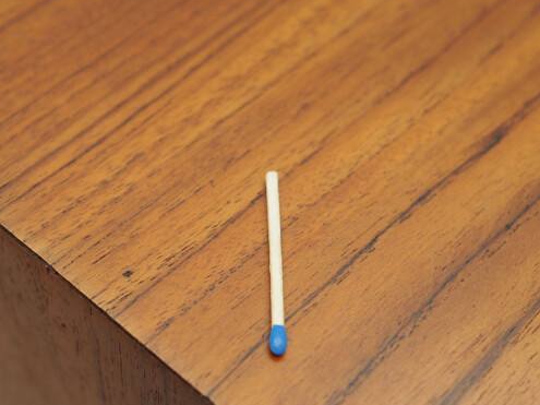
> How far off is the matchstick at (275,265) from whoever took this picture? [millimeters] No need to be exact.
Roughly 248 millimeters
